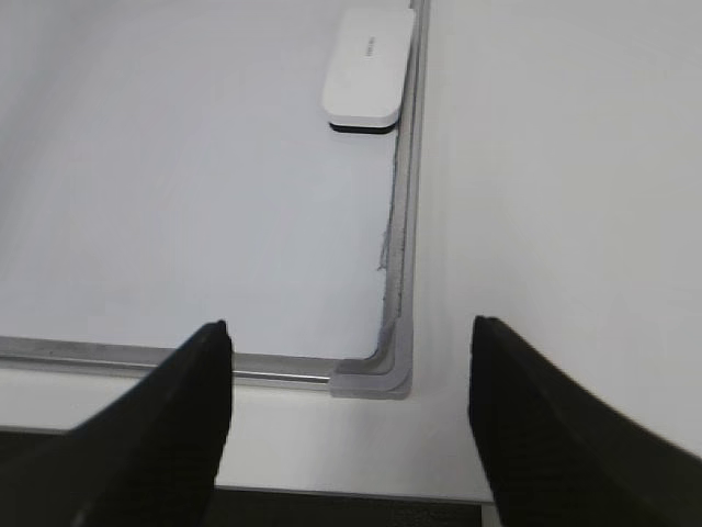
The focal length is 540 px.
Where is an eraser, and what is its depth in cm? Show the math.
Location: (370, 68)
Edges: (330, 57), (406, 70)
Span in pixels = √((406 - 330)² + (70 - 57)²) = 77 px
True span ≈ 6.4 cm
Depth = focal length × true span / span in pixels = 540 × 6.4 / 77 = 44.9 cm
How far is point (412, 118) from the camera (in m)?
0.43
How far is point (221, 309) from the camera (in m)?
0.35
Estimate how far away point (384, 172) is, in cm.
40.4
